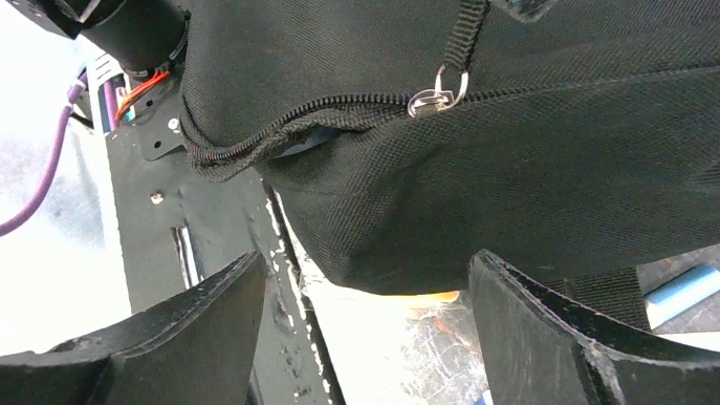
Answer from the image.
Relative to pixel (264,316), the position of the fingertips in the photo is higher.
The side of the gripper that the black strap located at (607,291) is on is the right.
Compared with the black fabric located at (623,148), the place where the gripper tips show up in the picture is lower.
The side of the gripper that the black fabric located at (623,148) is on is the right.
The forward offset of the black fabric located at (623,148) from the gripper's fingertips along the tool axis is 1.4 cm.
